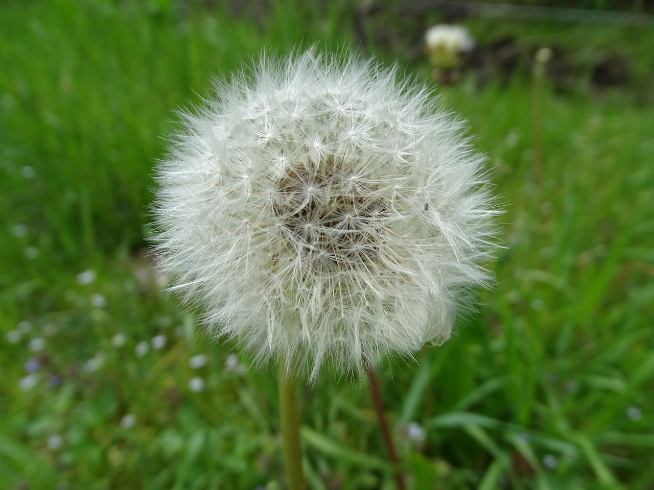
- Looking at this photo, what's the depth of the spot at 411,343? Give it in metres. Round it.
= 0.08
- the depth at the spot at 282,78? Give it in metres. Round it.
= 0.10
- What's the distance between the spot at 411,343 and the spot at 282,78? Give it in metres. Round it.
= 0.05
- What depth would a depth sensor at the camera report for the dandelion seed at 325,215? Give it in metres. Round it.
= 0.08
- Distance from the spot at 289,329 to the spot at 441,194? Give it in metres. Round it.
= 0.03
- what is distance of the spot at 441,194 to the camera
Give it in metres. Round it.
= 0.08
